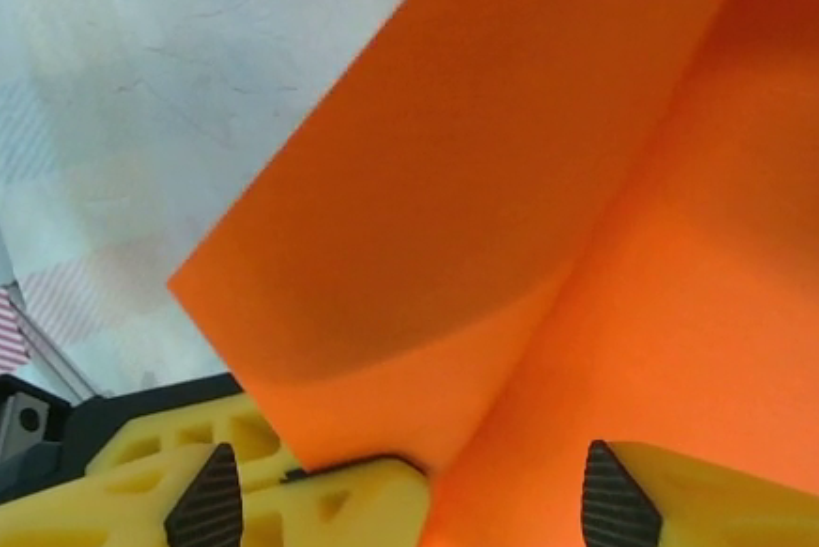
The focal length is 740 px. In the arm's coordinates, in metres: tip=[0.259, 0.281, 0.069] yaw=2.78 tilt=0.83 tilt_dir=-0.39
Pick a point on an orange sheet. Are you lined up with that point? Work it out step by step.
Orange sheet: pixel (780, 307)
Spot straight below the gripper: (638, 317)
Gap right in the picture ≈ 0.021 m
Gap up in the picture ≈ 0.010 m
Picture right, in the arm's axes = (cos(yaw), sin(yaw)) = (cos(2.78), sin(2.78)) = (-0.935, 0.354)
Picture up, in the arm's axes = (-sin(yaw), cos(yaw)) = (-0.354, -0.935)
Move = gap right · picture right + gap up · picture up = 0.021 · (-0.935, 0.354) + 0.010 · (-0.354, -0.935) = (-0.023, -0.002) m
Target = tip + move = (0.259, 0.281) + (-0.023, -0.002) = (0.236, 0.279) m
Length of the move = √((-0.023)² + (-0.002)²) = 0.023 m
Lined up (within 0.02 m)? 0.023 ≥ 0.02, so no
